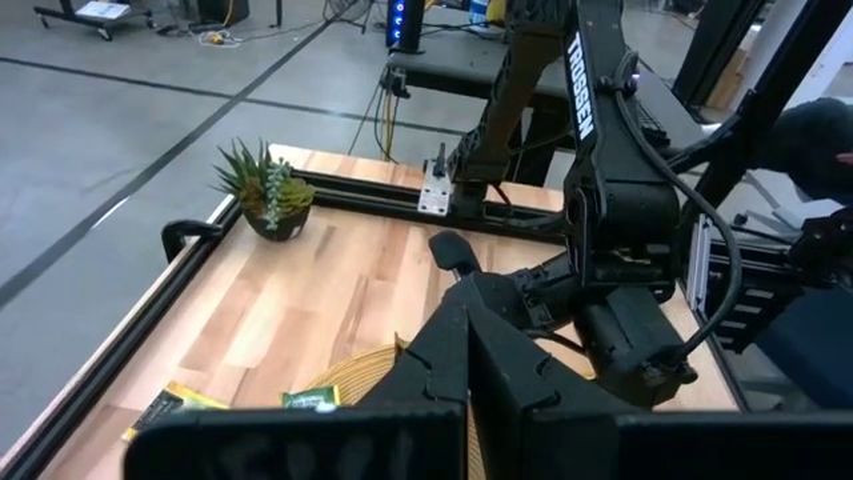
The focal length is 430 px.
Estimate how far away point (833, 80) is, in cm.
320.7
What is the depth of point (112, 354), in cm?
46.7
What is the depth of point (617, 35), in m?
0.35
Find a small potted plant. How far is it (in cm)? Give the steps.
Pixel: (273, 195)
Endpoints: (230, 153), (302, 229)
Apparent size = sqrt((302 - 230)^2 + (229 - 153)^2) = 105 px
True size: about 14.8 cm
Depth = focal length * true size / apparent size = 430 * 14.8 / 105 = 60.6 cm
